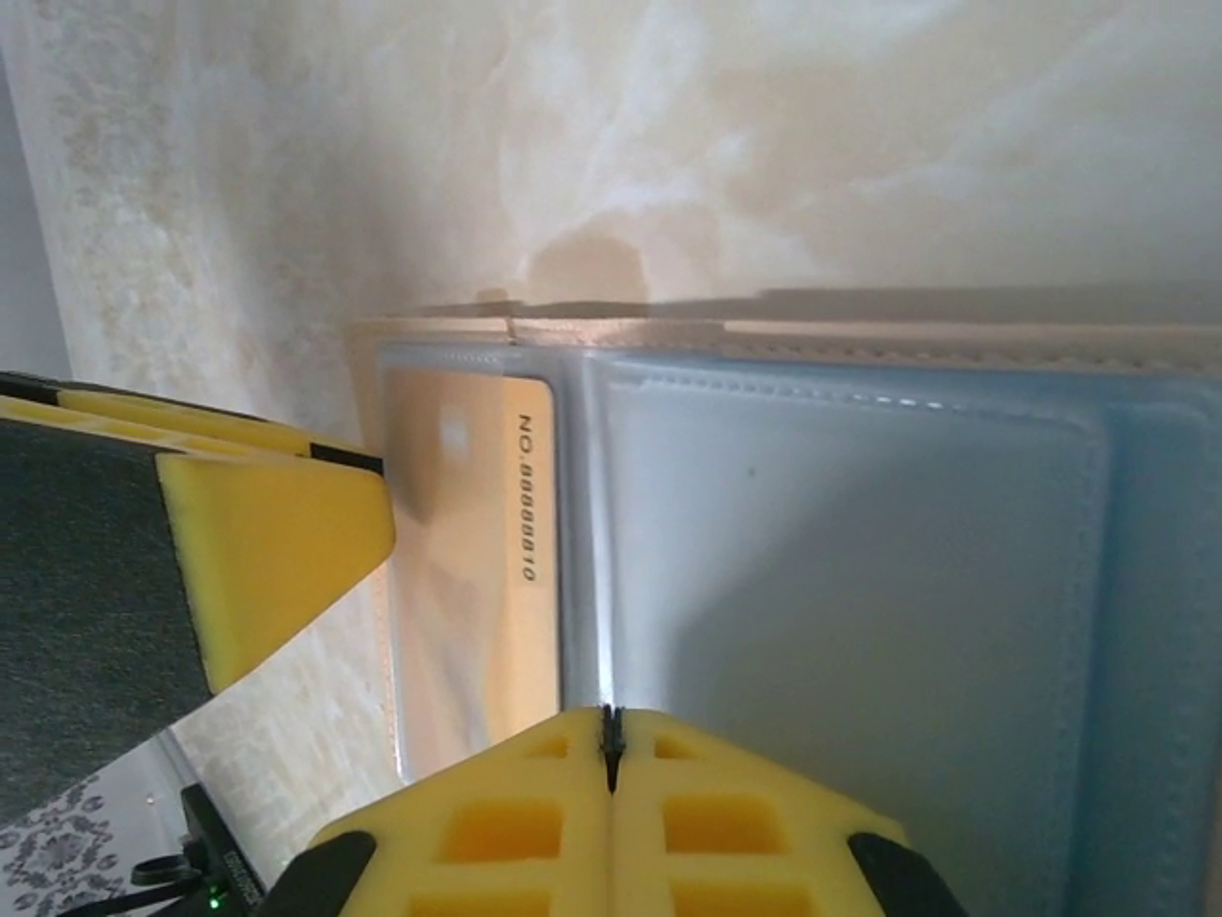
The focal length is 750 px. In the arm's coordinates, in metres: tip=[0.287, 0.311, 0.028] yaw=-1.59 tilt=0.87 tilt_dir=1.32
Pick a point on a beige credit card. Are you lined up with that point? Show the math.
Beige credit card: pixel (468, 438)
Going straight down, the gripper lands at: (689, 709)
Gap right in the picture: about -0.053 m
Gap up in the picture: about 0.029 m
Picture right, in the arm's axes = (cos(yaw), sin(yaw)) = (cos(-1.59), sin(-1.59)) = (-0.019, -1.000)
Picture up, in the arm's axes = (-sin(yaw), cos(yaw)) = (1.000, -0.019)
Move = gap right * picture right + gap up * picture up = -0.053 * (-0.019, -1.000) + 0.029 * (1.000, -0.019) = (0.030, 0.052) m
Goal = tip + move = (0.287, 0.311) + (0.030, 0.052) = (0.317, 0.363) m
Distance to move = sqrt(0.030^2 + 0.052^2) = 0.060 m
Lined up (within 0.02 m)? 0.060 >= 0.02, so no
